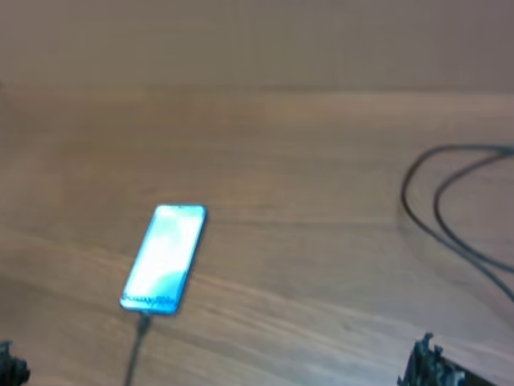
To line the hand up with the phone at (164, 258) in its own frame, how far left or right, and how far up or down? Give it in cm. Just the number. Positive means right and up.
(-6.3, -18.5)

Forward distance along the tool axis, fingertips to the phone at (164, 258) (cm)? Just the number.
37.2

